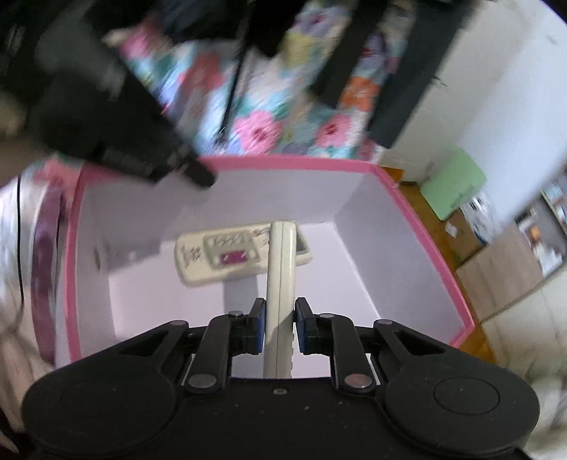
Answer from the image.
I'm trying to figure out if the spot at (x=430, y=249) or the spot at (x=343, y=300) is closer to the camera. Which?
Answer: spot at (x=430, y=249)
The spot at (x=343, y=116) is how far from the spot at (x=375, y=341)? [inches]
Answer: 39.1
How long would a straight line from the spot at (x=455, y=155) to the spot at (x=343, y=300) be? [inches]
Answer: 87.7
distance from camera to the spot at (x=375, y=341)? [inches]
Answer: 3.3
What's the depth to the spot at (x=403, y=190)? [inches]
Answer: 80.6
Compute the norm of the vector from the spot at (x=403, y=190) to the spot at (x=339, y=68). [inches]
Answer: 63.2
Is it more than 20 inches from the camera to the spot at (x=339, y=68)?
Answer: Yes.
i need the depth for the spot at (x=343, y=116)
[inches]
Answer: 35.6
